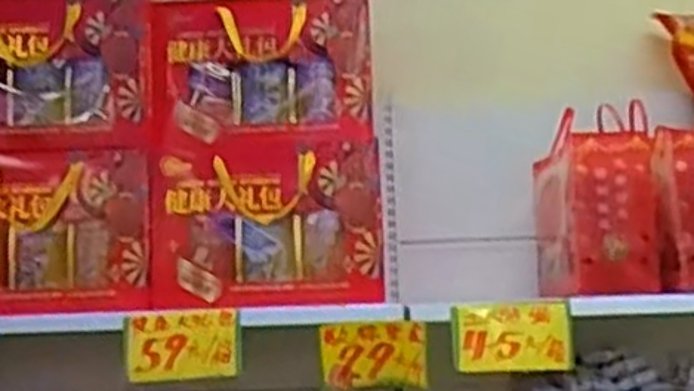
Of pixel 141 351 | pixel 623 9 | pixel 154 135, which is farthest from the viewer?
pixel 623 9

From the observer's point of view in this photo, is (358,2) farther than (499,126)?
No

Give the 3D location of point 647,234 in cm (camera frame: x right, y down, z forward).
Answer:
(53.2, 6.9, 173.4)

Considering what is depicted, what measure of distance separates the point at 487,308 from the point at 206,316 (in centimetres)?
48.7

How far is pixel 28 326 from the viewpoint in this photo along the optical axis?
1872 millimetres

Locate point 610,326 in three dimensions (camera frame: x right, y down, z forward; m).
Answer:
(0.522, 0.260, 1.940)

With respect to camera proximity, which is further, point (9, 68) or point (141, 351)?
point (9, 68)

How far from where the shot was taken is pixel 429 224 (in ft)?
7.15

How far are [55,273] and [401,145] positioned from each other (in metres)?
0.77

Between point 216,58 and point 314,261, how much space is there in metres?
0.46

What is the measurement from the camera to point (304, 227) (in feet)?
5.92

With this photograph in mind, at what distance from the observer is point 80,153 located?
1842 mm

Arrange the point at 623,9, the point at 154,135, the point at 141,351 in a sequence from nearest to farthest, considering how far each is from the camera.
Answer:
the point at 141,351
the point at 154,135
the point at 623,9

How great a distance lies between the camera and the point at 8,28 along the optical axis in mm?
1889

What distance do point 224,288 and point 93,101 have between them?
447 millimetres

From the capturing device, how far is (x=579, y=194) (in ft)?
5.71

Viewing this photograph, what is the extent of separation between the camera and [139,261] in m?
1.81

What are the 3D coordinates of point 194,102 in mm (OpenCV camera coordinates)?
(-303, -184, 1911)

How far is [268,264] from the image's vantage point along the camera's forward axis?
1.79m

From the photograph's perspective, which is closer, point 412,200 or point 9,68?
point 9,68

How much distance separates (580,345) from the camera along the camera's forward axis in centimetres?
195.1

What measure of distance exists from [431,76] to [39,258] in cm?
90.5

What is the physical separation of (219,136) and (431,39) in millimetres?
528
